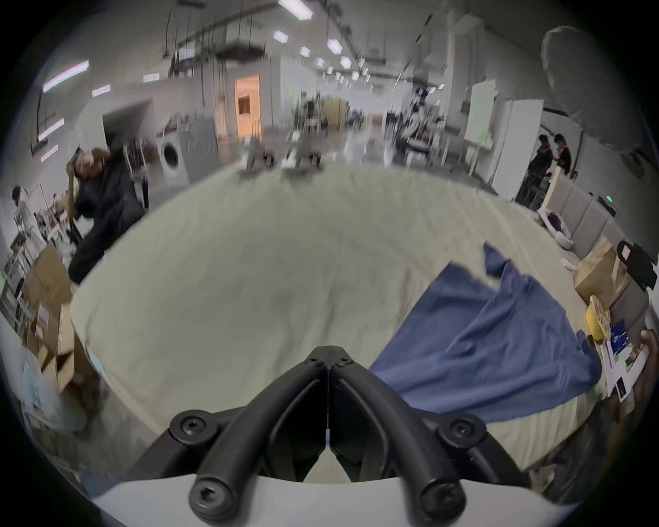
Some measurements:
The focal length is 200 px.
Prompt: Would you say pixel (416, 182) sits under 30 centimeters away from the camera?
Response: No

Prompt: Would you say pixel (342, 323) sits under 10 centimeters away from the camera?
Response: No

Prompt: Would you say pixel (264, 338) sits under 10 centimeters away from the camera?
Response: No

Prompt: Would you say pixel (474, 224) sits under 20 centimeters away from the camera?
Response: No

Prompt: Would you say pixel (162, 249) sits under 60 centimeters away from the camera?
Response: Yes

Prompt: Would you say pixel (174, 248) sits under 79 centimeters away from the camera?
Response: Yes

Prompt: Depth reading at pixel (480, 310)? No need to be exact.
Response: 27 centimeters

